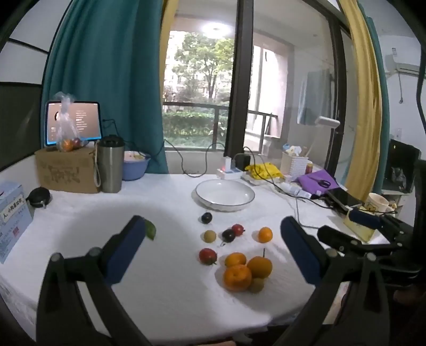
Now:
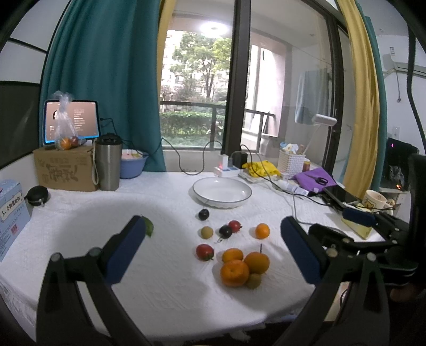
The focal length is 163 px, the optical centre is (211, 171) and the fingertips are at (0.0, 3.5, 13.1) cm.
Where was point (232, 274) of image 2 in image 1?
[235, 278]
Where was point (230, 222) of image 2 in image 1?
[233, 225]
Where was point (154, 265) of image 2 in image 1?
[156, 269]
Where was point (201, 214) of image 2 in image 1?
[204, 217]
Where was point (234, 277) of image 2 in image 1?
[237, 281]
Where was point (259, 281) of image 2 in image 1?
[262, 286]
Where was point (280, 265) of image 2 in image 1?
[283, 269]
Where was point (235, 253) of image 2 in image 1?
[238, 257]
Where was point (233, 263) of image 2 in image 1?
[236, 267]
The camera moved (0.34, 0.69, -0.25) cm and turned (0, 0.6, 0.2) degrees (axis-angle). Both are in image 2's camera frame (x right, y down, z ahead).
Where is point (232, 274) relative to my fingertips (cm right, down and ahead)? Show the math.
Same point in image 1: (235, 278)
Lens distortion: too large to triangulate
Depth by eye: about 20.0 cm
Right of the camera: about 2.9 cm
Down from the camera: about 14.7 cm
From the fingertips = (right, down, depth) - fingertips = (2.9, 14.7, 20.0) - (0.0, 3.5, 13.1) = (2.9, 11.2, 6.9) cm
Would closing now pinch that exact spot? no
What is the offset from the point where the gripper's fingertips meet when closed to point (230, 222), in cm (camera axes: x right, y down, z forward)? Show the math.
Same point in image 1: (233, 225)
Lens distortion: small
Corrected for the turn = (233, 225) rotated by (0, -0.6, -0.2) degrees = (231, 225)
Parallax in y = 225 - 222 = 3 px, too small to triangulate
Depth by eye: about 34.5 cm
Right of the camera: about 4.0 cm
Down from the camera: about 11.0 cm
From the fingertips = (right, down, depth) - fingertips = (4.0, 11.0, 34.5) - (0.0, 3.5, 13.1) = (4.0, 7.5, 21.4) cm
Would closing now pinch that exact spot? no
